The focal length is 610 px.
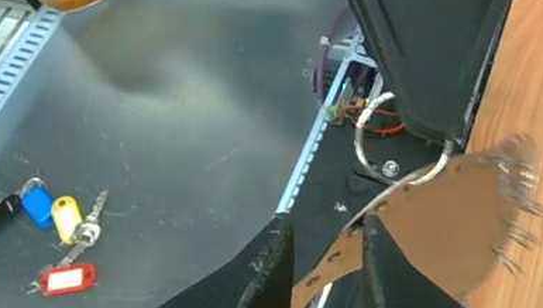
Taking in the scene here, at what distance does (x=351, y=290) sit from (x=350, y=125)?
146mm

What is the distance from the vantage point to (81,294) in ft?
1.74

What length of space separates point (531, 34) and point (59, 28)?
1.633ft

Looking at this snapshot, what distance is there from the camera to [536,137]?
47.2 cm

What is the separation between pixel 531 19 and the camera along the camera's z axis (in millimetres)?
528

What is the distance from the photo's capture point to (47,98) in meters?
0.65

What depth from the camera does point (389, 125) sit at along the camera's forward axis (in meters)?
0.51

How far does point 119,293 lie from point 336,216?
190mm

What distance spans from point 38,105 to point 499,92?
457 millimetres

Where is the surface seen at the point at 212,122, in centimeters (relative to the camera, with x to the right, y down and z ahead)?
(-5.3, -3.0, 57.5)

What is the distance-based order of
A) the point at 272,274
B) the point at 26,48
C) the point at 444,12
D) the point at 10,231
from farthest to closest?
the point at 26,48 > the point at 10,231 > the point at 444,12 > the point at 272,274

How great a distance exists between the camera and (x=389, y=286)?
0.10 meters

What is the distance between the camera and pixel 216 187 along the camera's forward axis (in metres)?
0.54

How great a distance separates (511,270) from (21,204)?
17.26 inches

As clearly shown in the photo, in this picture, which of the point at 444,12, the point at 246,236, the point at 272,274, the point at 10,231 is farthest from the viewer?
the point at 10,231

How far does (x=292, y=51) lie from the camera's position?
589mm

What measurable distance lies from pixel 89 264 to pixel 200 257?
0.323 feet

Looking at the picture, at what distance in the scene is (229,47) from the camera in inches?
24.23

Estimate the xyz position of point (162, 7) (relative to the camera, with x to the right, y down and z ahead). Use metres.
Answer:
(-0.114, -0.157, 0.669)

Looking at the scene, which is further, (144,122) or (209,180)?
(144,122)

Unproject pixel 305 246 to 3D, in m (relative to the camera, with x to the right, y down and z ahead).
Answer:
(0.029, 0.073, 0.485)

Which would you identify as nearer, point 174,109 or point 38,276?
point 38,276
